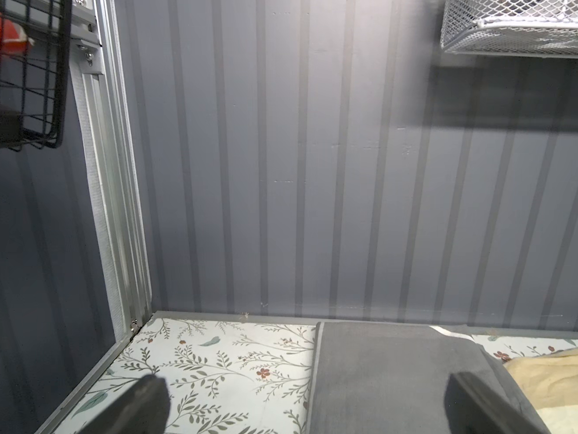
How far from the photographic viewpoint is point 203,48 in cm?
39.5

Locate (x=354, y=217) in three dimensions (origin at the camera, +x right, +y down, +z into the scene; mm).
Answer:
(99, 2, 441)

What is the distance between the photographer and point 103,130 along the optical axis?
407 mm

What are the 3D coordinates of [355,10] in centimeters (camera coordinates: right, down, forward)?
(8.5, -24.3, 36.9)

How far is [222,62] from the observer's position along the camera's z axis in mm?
398

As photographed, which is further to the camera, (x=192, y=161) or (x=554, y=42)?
(x=192, y=161)

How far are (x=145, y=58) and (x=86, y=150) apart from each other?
0.137 metres

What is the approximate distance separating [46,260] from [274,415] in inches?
11.85

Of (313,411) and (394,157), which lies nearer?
(313,411)

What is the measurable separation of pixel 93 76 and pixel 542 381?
2.137 feet

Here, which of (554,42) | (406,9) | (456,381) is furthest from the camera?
(406,9)

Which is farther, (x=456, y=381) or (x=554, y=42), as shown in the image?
(x=554, y=42)

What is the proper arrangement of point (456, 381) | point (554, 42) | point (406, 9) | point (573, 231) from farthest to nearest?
point (573, 231)
point (406, 9)
point (554, 42)
point (456, 381)

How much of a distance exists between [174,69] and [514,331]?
0.593 meters

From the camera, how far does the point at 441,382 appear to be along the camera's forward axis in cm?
30.4

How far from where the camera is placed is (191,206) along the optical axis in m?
0.454

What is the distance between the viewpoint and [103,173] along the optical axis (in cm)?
41.3

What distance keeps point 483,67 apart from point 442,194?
0.163 metres

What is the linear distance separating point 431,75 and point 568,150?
22.3cm

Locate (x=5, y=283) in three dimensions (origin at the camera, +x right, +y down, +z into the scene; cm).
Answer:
(-27.8, 6.2, 30.3)

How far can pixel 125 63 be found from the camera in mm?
408

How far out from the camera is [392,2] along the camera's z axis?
0.364 metres

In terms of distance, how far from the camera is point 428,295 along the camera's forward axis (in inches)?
18.48
